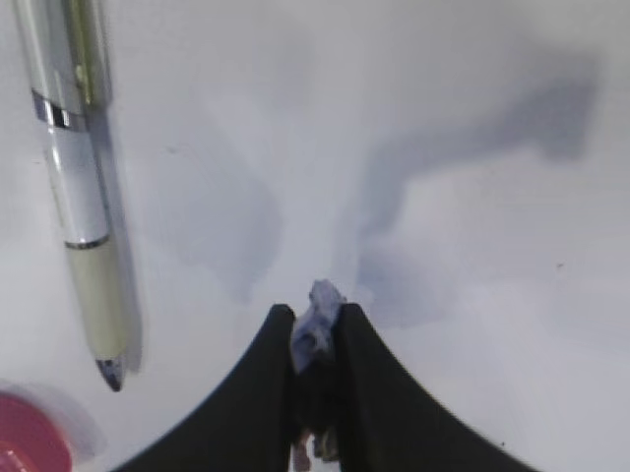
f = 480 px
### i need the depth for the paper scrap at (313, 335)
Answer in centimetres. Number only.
10.1

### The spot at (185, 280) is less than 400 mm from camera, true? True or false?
True

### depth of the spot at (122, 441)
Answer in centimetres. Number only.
17.7

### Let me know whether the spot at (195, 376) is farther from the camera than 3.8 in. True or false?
True

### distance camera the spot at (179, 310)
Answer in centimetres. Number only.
15.3

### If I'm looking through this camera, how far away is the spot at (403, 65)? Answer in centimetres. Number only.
12.0

